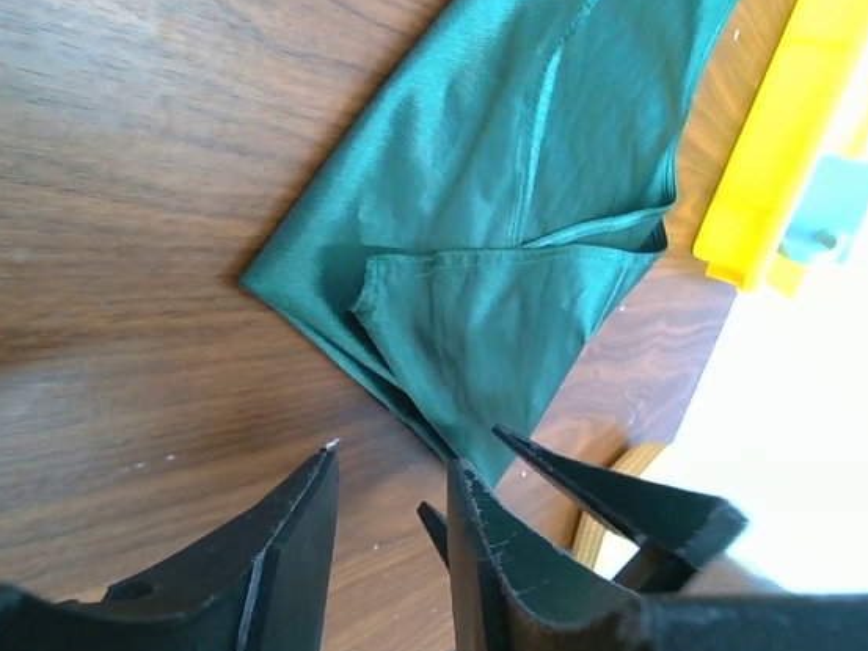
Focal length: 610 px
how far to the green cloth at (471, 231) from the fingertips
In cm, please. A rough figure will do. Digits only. 15
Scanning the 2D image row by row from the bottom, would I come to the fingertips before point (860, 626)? no
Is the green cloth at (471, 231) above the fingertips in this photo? yes
